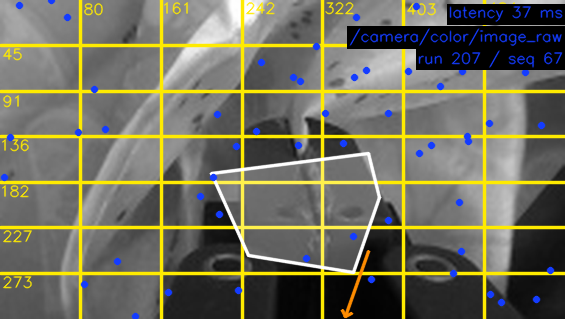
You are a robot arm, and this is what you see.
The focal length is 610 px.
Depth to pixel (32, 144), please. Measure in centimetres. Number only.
10.4
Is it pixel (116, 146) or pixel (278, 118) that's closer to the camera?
pixel (116, 146)
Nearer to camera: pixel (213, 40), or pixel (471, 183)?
pixel (213, 40)
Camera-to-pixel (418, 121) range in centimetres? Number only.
12.0
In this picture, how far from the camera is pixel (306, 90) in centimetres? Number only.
10.5
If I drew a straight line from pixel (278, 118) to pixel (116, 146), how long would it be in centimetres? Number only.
3.5
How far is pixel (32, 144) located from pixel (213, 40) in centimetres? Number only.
4.0
